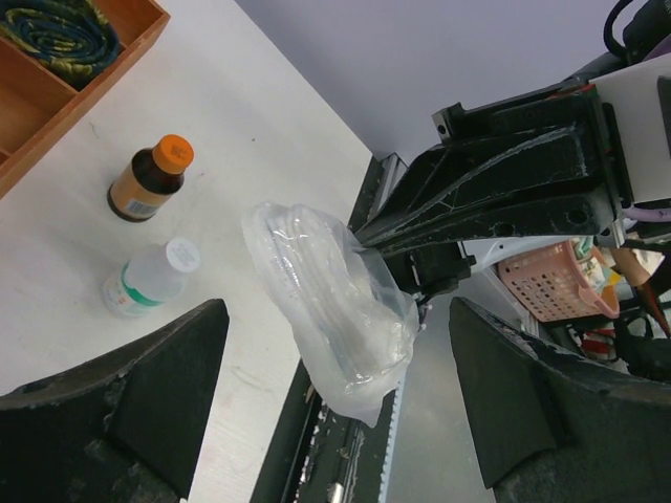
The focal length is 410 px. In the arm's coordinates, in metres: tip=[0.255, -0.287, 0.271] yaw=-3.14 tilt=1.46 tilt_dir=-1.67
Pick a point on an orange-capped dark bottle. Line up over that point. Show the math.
Orange-capped dark bottle: at (152, 177)
Where the gripper would land: (326, 307)
Gap right in the image ~ -0.033 m
Gap up in the image ~ 0.163 m
Image right, in the arm's axes = (cos(yaw), sin(yaw)) = (cos(-3.14), sin(-3.14)) = (-1.000, -0.002)
Image up, in the arm's axes = (-sin(yaw), cos(yaw)) = (0.002, -1.000)
Move = gap right * image right + gap up * image up = -0.033 * (-1.000, -0.002) + 0.163 * (0.002, -1.000) = (0.033, -0.163) m
Goal = tip + move = (0.255, -0.287) + (0.033, -0.163) = (0.288, -0.450) m
Distance to move = sqrt(0.033**2 + (-0.163)**2) = 0.166 m
Lined up before moving (within 0.02 m)? 0.166 >= 0.02, so no
